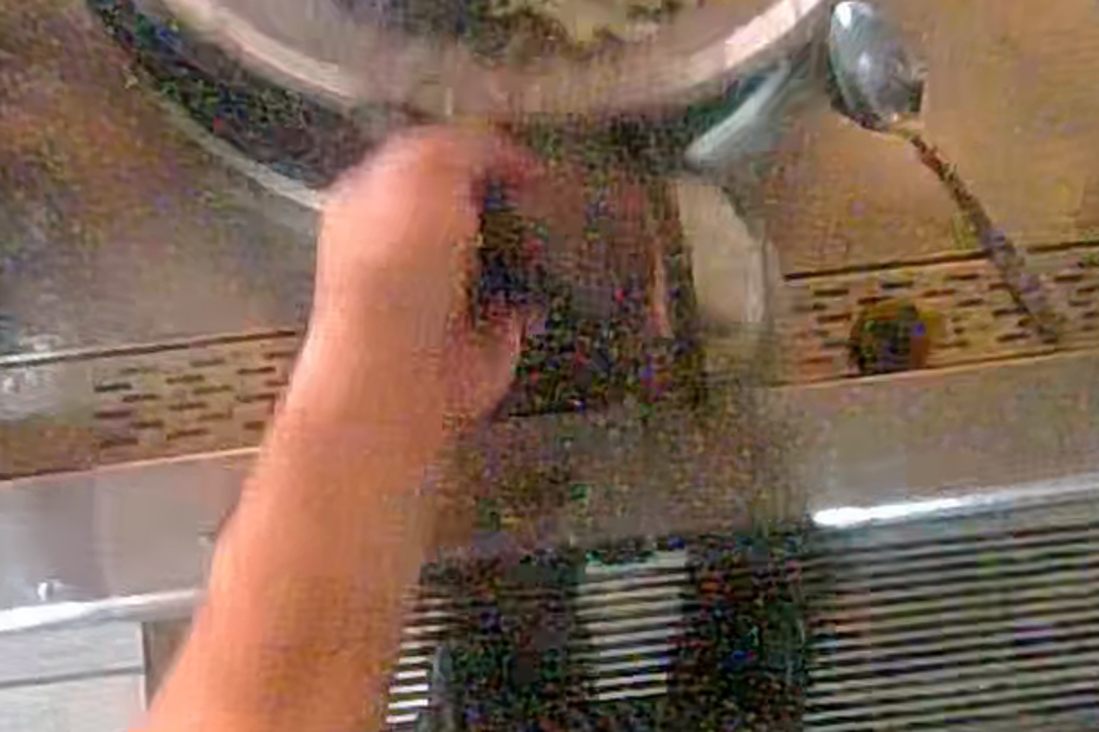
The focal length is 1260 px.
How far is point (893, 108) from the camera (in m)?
0.631
